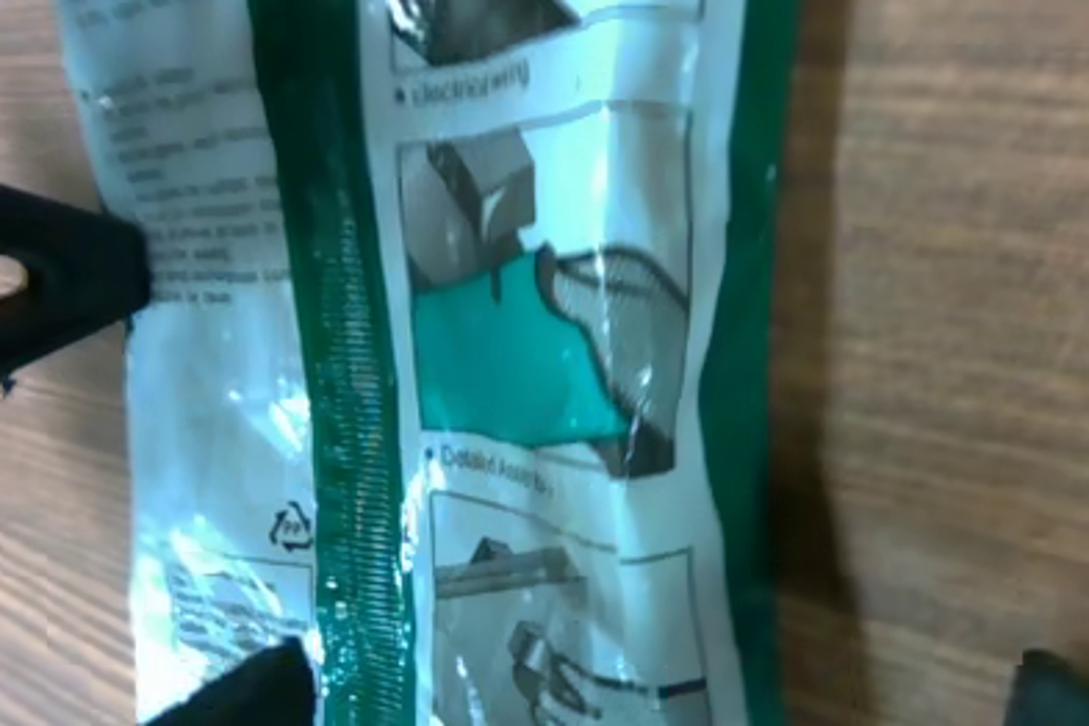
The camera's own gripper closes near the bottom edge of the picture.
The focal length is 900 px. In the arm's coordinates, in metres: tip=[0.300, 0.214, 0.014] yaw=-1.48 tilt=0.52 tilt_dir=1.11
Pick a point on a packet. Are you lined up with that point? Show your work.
Packet: pixel (430, 73)
Going straight down, the gripper lands at: (658, 693)
Offset right in the picture ≈ -0.033 m
Offset up in the picture ≈ 0.066 m
Picture right, in the arm's axes = (cos(yaw), sin(yaw)) = (cos(-1.48), sin(-1.48)) = (0.091, -0.996)
Picture up, in the arm's axes = (-sin(yaw), cos(yaw)) = (0.996, 0.091)
Move = offset right · picture right + offset up · picture up = -0.033 · (0.091, -0.996) + 0.066 · (0.996, 0.091) = (0.063, 0.039) m
Target = tip + move = (0.300, 0.214) + (0.063, 0.039) = (0.363, 0.253) m
Distance to move = √(0.063² + 0.039²) = 0.074 m
Lined up (within 0.02 m)? 0.074 ≥ 0.02, so no
